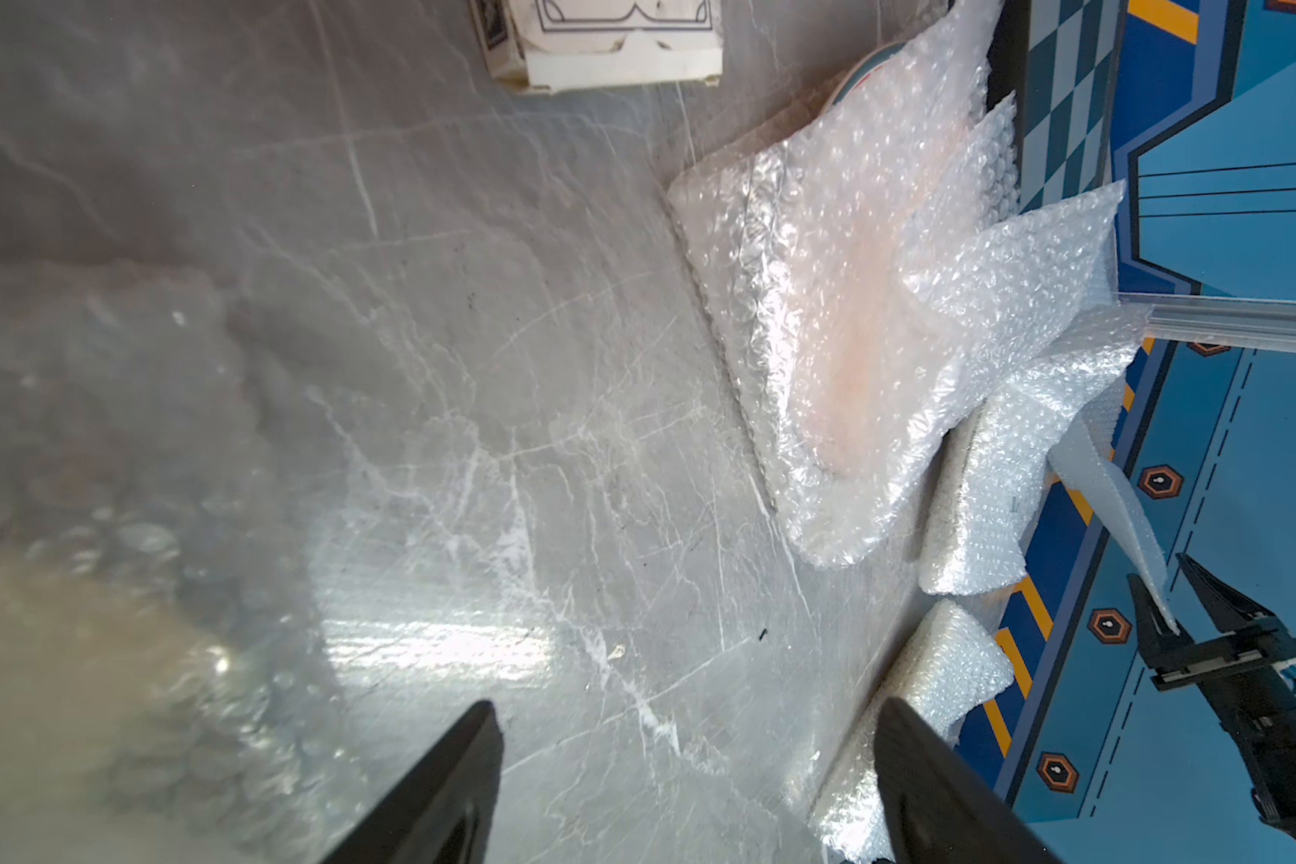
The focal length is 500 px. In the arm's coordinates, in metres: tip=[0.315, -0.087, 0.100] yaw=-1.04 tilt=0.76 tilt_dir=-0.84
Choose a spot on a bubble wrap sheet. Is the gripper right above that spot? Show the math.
Bubble wrap sheet: at (165, 707)
Where the gripper would land: (502, 546)
Offset right in the image: about -0.072 m
Offset up in the image: about 0.008 m, ignoring height (the point only appears below the landing spot because of the viewpoint)
Image right, in the arm's axes = (cos(yaw), sin(yaw)) = (cos(-1.04), sin(-1.04)) = (0.506, -0.862)
Image up, in the arm's axes = (-sin(yaw), cos(yaw)) = (0.862, 0.506)
Move = offset right * image right + offset up * image up = -0.072 * (0.506, -0.862) + 0.008 * (0.862, 0.506) = (-0.030, 0.066) m
Target = tip + move = (0.315, -0.087) + (-0.030, 0.066) = (0.285, -0.021) m
Distance to move = sqrt((-0.030)^2 + 0.066^2) = 0.072 m
Lined up (within 0.02 m)? 0.072 >= 0.02, so no
